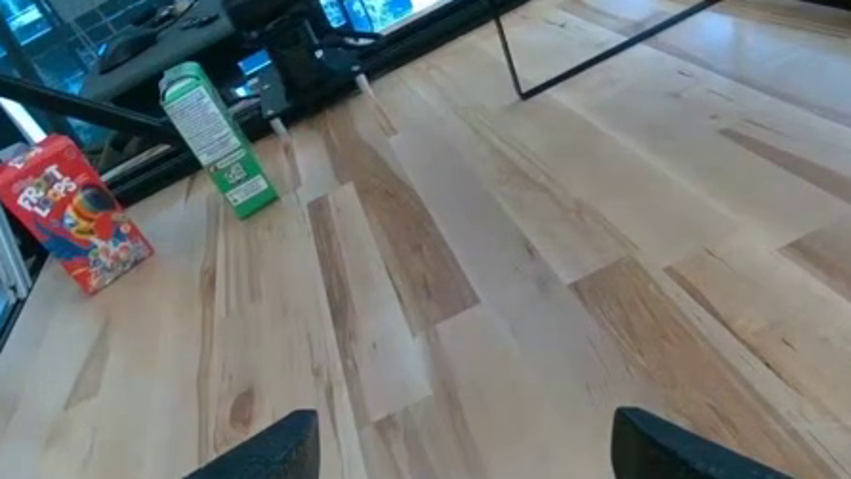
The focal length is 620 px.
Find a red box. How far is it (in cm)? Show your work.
Pixel: (48, 186)
Edge pixels: (24, 153), (115, 275)
Span in pixels = √((115 − 24)² + (275 − 153)²) = 152 px
Physical span ≈ 12.6 cm
Depth = focal length × physical span / span in pixels = 620 × 12.6 / 152 = 51.4 cm
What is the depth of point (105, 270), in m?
0.577
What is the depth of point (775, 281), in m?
0.283
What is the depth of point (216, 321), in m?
0.456
